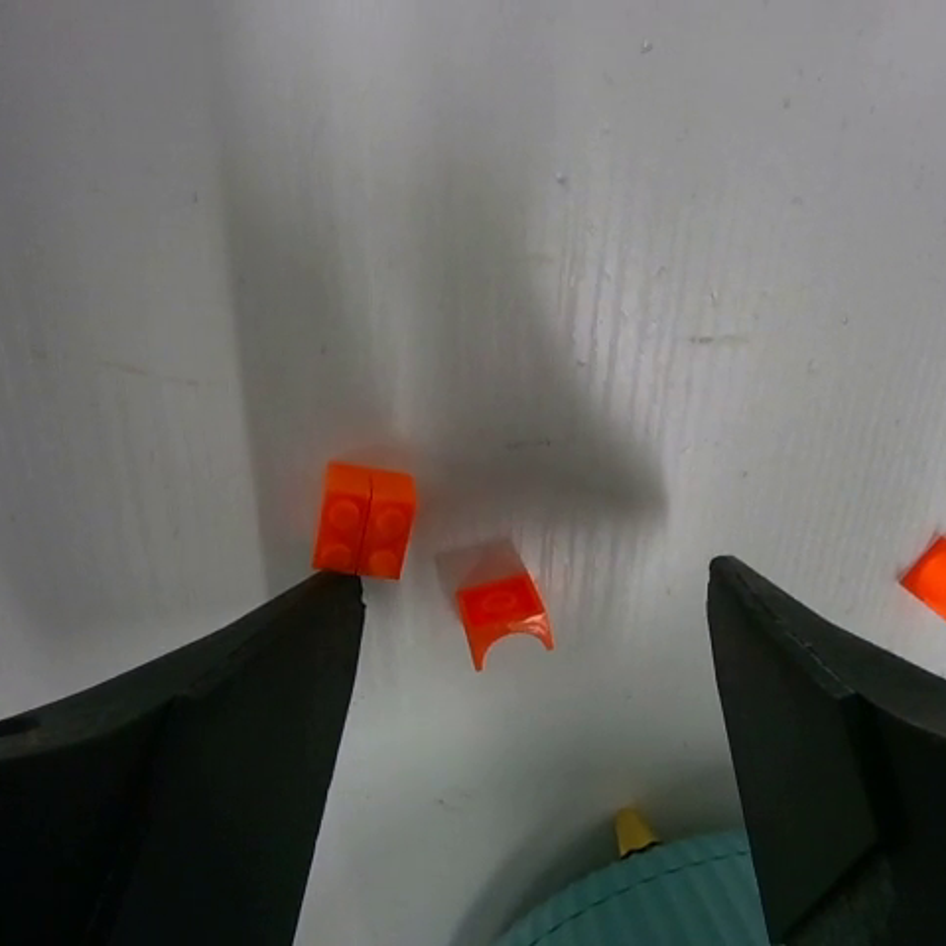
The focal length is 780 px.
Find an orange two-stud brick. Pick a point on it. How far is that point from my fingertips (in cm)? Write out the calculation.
Where the fingertips would meet: at (534, 579), depth ≈ 14.9 cm
Orange two-stud brick: at (365, 519), depth ≈ 13.7 cm
Forward = object depth − fingertip depth = 13.7 − 14.9 = -1.2 cm
Right of the fingertips ≈ -2.9 cm
Down from the fingertips ≈ -1.2 cm
Straight-line distance = √(forward² + right² + down²) = √((-1.2)² + (-2.9)² + (-1.2)²) = 3.4 cm
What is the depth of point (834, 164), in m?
0.145
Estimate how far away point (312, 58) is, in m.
0.118
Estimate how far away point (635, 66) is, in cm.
13.0
